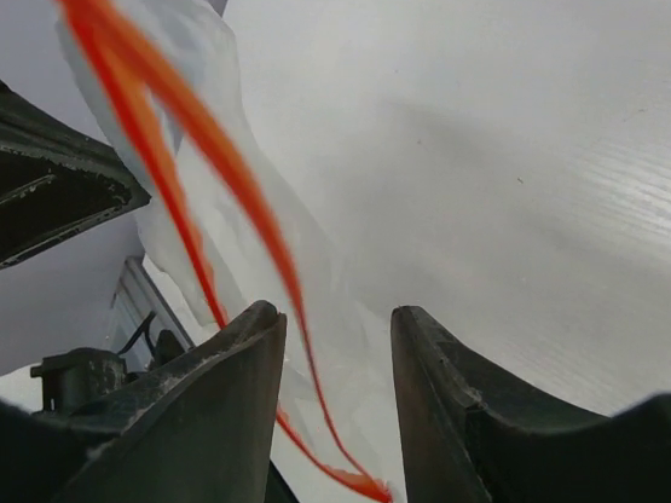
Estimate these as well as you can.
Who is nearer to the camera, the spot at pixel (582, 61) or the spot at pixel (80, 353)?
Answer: The spot at pixel (582, 61) is in front.
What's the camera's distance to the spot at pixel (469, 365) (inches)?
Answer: Looks like 3.7 inches.
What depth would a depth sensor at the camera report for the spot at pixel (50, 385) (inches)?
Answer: That's 18.9 inches.
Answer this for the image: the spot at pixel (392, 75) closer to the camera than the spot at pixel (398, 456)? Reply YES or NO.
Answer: NO
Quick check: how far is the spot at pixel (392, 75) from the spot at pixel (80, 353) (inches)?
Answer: Around 15.3 inches.
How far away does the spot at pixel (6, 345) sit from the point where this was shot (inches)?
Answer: Around 30.8 inches.
